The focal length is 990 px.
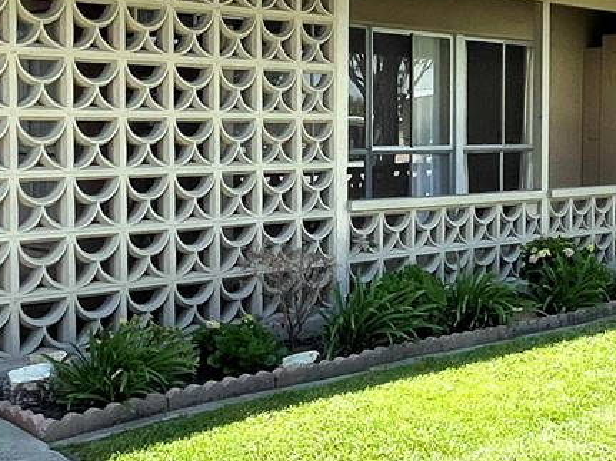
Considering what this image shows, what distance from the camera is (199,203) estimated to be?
6.97 m

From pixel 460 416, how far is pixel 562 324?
8.72ft

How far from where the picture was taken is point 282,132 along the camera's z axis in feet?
24.2

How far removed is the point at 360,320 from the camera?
6.70 metres

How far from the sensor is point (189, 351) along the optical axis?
5921mm

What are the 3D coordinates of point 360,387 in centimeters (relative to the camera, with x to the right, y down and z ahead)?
(31, 91, 583)

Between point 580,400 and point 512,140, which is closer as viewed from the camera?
point 580,400

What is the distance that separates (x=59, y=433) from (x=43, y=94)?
2.16 metres

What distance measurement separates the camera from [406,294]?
23.0ft

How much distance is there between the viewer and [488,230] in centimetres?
871

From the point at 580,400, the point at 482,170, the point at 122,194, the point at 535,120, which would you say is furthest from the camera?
the point at 482,170

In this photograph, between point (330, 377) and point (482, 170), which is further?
point (482, 170)

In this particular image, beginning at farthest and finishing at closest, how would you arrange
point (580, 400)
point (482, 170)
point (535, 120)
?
point (482, 170), point (535, 120), point (580, 400)

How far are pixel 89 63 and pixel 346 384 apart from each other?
108 inches

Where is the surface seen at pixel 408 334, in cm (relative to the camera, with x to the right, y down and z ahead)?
(69, 71, 683)

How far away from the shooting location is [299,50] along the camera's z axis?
722 centimetres

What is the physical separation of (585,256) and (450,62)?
2.76 m

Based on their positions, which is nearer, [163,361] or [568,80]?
[163,361]

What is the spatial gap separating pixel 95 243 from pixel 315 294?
1528mm

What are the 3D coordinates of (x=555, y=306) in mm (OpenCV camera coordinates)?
(1993, 611, 7894)

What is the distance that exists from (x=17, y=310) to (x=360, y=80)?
4.34 meters

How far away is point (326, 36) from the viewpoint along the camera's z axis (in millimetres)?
7415

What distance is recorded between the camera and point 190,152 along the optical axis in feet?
22.4
